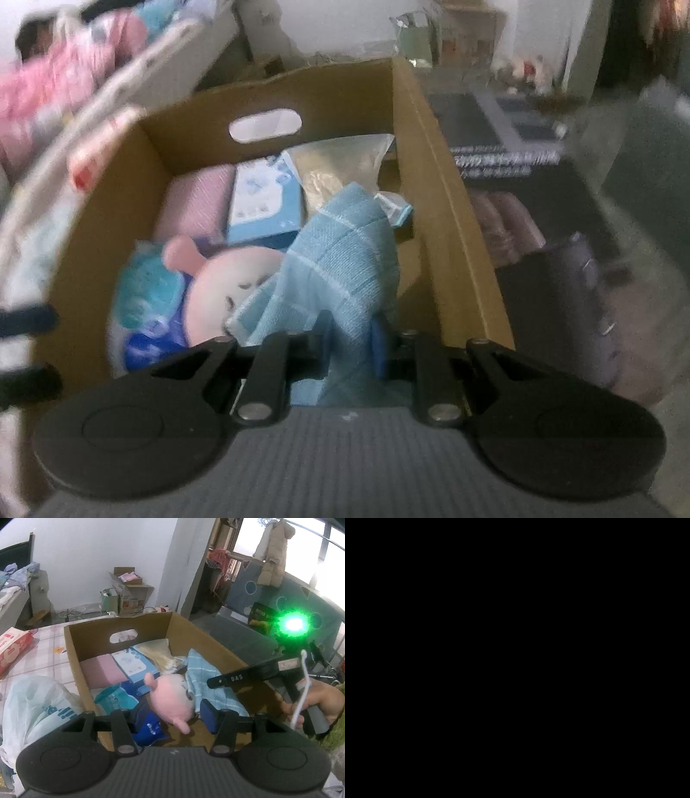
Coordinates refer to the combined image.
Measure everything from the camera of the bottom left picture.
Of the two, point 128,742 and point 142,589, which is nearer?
point 128,742

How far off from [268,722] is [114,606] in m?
1.766

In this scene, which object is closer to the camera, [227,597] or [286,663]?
[286,663]

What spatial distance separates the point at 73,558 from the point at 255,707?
1945mm

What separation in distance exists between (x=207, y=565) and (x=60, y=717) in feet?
6.251

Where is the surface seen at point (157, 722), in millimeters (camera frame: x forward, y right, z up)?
(240, -27, -90)

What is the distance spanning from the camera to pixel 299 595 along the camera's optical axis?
4.662ft

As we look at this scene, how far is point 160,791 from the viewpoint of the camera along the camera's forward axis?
0.038 meters

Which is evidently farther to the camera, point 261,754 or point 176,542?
point 176,542

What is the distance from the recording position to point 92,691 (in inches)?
10.34

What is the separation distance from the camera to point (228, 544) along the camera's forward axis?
2076 millimetres

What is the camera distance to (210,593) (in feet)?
6.944

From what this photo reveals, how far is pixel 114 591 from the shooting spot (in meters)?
1.547

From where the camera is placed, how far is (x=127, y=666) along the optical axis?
1.139ft

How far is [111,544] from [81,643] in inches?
67.69

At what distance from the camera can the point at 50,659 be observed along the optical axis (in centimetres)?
32.7

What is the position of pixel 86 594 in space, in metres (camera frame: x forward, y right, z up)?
(1.542, -1.015, 0.822)
